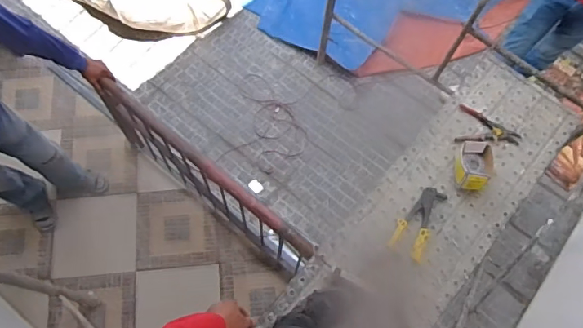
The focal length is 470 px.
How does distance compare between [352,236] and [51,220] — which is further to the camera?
[51,220]

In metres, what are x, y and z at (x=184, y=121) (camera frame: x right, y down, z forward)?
(-0.621, -0.245, 2.753)

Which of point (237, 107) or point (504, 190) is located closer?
point (504, 190)

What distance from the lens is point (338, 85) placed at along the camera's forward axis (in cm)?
289.1

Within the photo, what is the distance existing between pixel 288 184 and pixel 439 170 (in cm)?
110.1

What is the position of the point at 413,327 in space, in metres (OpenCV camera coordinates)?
(0.372, 0.499, 1.439)

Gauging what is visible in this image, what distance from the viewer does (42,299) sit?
7.557 ft

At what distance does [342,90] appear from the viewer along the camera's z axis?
2.886 meters

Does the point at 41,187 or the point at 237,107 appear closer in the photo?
the point at 41,187

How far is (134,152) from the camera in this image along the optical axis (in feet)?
8.762

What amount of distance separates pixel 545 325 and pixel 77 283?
2210 mm

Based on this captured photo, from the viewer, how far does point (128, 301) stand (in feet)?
7.752

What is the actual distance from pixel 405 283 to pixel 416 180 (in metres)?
0.360

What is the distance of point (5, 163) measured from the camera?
2133 mm

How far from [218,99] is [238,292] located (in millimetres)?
1116

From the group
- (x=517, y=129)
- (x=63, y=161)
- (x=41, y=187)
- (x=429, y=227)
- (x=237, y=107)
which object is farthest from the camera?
(x=237, y=107)

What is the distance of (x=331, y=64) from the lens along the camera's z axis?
9.520 feet

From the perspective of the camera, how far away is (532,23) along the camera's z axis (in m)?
2.359

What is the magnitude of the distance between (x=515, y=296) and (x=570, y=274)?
11.50 inches

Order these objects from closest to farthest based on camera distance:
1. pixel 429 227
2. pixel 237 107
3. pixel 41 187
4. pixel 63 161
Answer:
1. pixel 429 227
2. pixel 63 161
3. pixel 41 187
4. pixel 237 107

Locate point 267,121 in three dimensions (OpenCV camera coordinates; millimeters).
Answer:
(-140, -250, 2749)

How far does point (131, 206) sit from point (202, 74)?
2.983 feet

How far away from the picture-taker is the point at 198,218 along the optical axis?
255.1cm
